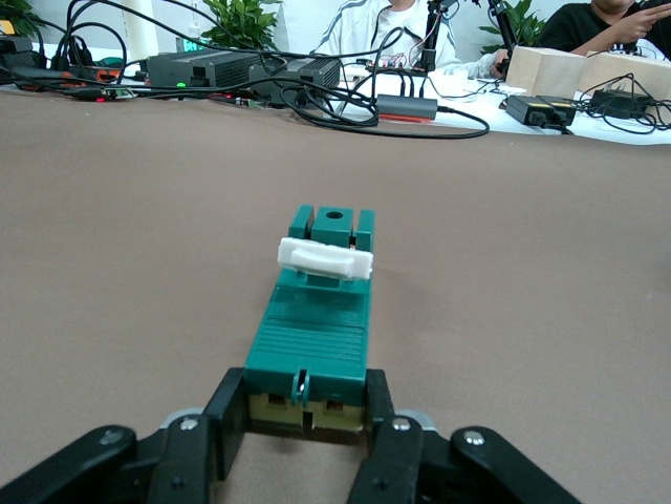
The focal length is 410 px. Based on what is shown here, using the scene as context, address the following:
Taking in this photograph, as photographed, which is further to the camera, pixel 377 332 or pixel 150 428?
pixel 377 332

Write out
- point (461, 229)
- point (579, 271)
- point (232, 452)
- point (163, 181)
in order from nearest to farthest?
point (232, 452) → point (579, 271) → point (461, 229) → point (163, 181)

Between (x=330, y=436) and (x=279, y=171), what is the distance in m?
0.286

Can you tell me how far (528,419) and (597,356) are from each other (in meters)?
0.062

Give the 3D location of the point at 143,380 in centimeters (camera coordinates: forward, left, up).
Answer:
(16.9, 8.2, -5.2)

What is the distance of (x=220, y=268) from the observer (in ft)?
0.802

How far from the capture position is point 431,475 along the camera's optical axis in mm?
106

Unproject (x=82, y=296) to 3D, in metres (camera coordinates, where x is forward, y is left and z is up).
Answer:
(0.214, 0.136, -0.021)

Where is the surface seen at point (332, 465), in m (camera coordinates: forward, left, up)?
(0.142, 0.002, -0.073)

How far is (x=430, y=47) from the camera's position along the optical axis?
3.532ft

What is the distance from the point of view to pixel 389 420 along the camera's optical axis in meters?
0.120

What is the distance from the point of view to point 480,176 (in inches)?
16.16

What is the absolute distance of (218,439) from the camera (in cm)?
12.3

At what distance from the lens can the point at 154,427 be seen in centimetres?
15.1

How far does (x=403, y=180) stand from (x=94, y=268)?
0.268 m

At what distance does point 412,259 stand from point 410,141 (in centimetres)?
28.7

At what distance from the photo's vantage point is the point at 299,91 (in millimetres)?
605

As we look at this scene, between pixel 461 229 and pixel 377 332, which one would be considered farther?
pixel 461 229

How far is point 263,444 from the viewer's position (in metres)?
0.148

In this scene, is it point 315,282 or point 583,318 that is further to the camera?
point 583,318

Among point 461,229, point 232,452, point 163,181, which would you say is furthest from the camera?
point 163,181

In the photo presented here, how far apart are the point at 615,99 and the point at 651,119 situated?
2.83 inches

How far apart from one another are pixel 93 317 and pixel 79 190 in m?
0.177
